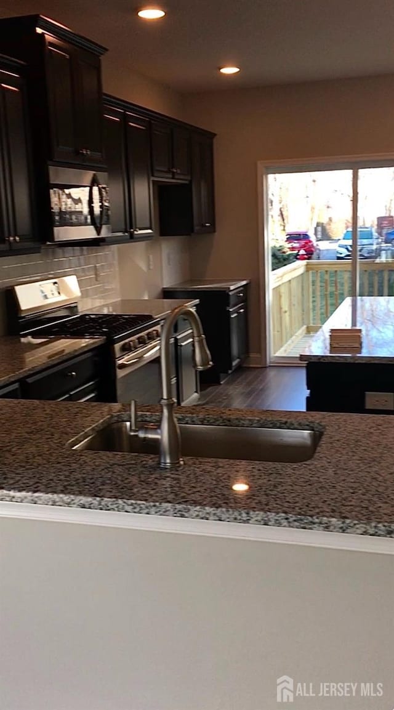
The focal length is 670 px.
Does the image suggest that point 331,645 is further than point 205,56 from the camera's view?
No

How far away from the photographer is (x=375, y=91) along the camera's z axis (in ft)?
19.8

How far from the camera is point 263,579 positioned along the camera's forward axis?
1316 mm

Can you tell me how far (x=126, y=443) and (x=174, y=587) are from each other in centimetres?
57

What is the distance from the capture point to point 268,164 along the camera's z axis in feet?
21.2

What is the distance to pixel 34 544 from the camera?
146 centimetres

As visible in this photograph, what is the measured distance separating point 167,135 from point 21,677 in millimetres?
4608

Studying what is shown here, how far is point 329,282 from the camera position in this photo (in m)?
6.84

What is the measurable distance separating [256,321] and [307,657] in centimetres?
555

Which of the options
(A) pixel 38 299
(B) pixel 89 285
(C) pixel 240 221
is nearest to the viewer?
(A) pixel 38 299

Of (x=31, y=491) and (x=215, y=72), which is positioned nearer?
(x=31, y=491)

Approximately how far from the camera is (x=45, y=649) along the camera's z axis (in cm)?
149

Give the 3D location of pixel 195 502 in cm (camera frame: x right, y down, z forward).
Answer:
(0, 29, 131)

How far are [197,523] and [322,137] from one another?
18.4 feet

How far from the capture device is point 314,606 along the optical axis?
4.24 feet

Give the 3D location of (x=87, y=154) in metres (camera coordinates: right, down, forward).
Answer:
(-0.63, -1.15, 3.86)

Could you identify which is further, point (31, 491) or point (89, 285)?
point (89, 285)

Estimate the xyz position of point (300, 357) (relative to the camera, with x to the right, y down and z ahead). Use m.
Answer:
(0.43, 0.01, 2.80)

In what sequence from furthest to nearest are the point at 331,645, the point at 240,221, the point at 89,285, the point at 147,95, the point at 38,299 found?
the point at 240,221 → the point at 147,95 → the point at 89,285 → the point at 38,299 → the point at 331,645

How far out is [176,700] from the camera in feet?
4.63

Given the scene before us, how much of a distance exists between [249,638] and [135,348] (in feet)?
8.72

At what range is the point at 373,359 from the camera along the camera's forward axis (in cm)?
270

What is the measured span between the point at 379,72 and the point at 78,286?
341 cm
